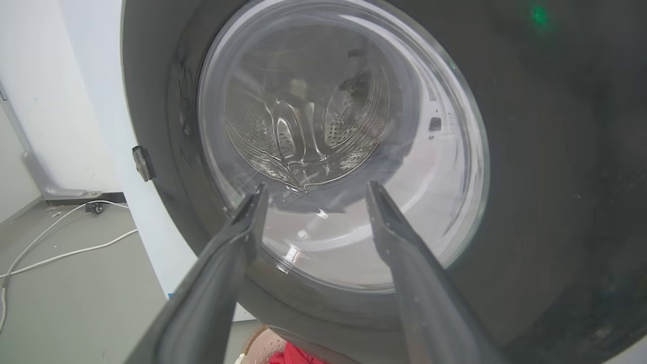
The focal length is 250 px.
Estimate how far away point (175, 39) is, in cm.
27.4
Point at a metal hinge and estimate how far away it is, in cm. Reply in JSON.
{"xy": [140, 154], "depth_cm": 32.2}
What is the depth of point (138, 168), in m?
0.33
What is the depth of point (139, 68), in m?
0.28
